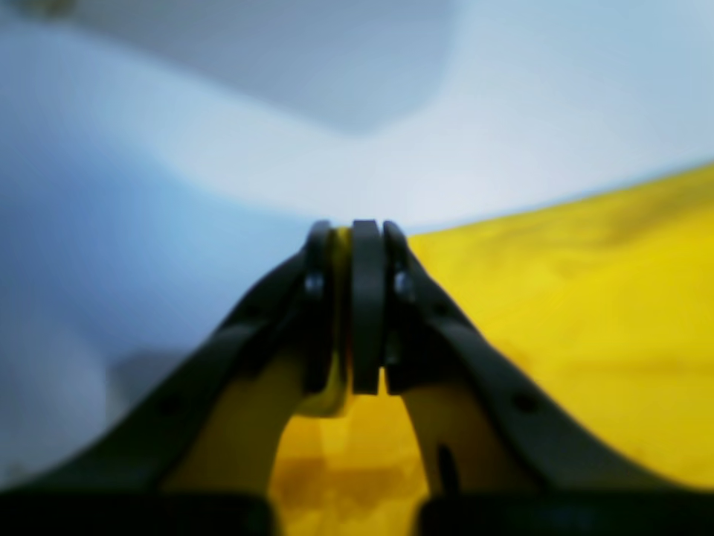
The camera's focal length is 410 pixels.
> Tell me whether point (491, 373) is closer to the camera than point (620, 71).
yes
> Given point (282, 385) and point (301, 189), return the one farther from the camera.
point (301, 189)
> Q: distance between point (310, 190) and point (634, 433)? Measure in inches. Digits only.
7.0
> Is point (310, 190) further back in the scene than point (424, 416)?
yes
> What is the distance between the camera and point (634, 433)? Measure in inches. Digits only.
7.0
> Based on this photo, what's the distance between point (620, 71) and point (282, 385)? Measure in inches. Digits only.
8.0
